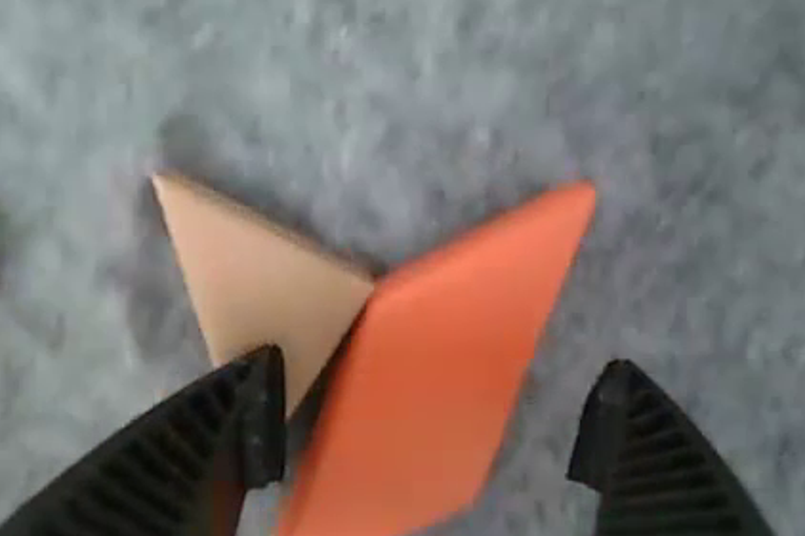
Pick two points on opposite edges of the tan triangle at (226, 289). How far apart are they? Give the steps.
Actual size: about 1.8 cm
Opposite edges: (200, 330), (271, 221)
Apparent size = sqrt((271 - 200)^2 + (330 - 221)^2) = 130 px
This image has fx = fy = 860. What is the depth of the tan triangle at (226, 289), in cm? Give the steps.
Depth = focal length * actual size / apparent size = 860 * 1.8 / 130 = 11.9 cm
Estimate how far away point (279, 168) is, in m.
0.12
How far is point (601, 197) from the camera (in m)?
0.13
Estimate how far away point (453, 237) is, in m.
0.13
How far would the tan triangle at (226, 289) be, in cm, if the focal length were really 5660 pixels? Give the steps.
Depth = focal length * actual size / apparent size = 5660 * 1.8 / 130 = 78.4 cm
